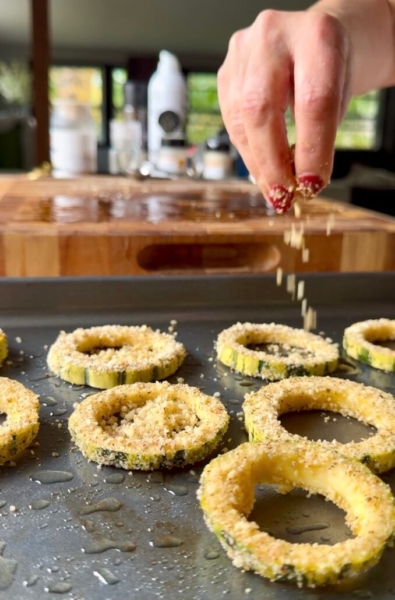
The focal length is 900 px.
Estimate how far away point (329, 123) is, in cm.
41.4
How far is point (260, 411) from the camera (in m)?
0.42
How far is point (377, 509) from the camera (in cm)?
34.9
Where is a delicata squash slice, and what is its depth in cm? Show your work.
Location: (149, 426)
Opposite edges: (70, 428), (228, 421)
Apparent size = √((228 - 70)² + (428 - 421)²) = 158 px
True size ≈ 7.3 cm
Distance from the camera = focal length × true size / apparent size = 900 × 7.3 / 158 = 41.6 cm
